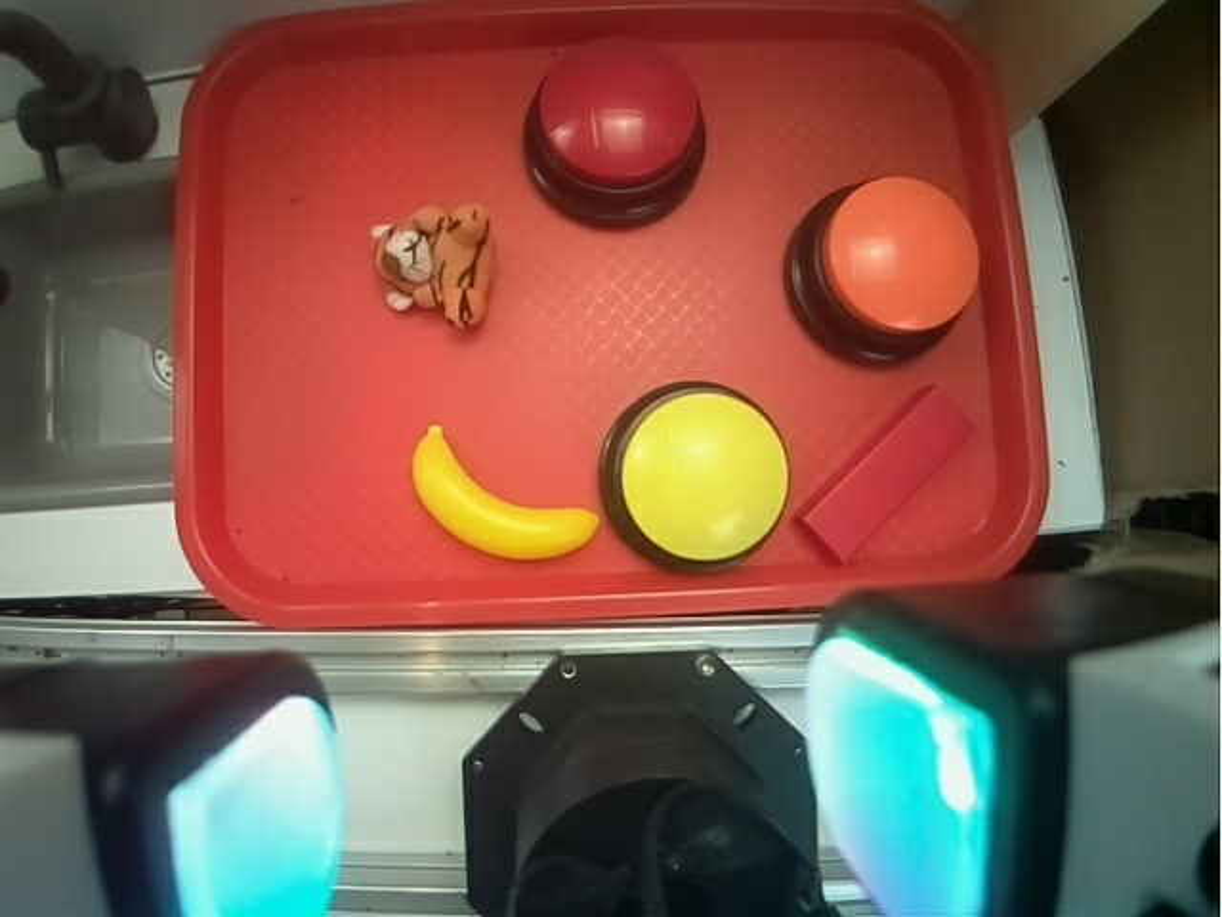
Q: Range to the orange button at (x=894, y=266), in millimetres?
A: 263 millimetres
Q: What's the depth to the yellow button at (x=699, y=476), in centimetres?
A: 26.0 centimetres
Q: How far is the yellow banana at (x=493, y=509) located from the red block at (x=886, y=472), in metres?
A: 0.178 metres
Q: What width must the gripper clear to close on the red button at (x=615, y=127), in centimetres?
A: 8.0 centimetres
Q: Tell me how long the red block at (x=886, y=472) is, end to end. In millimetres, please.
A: 89 millimetres
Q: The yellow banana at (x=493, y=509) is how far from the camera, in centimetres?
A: 27.8 centimetres
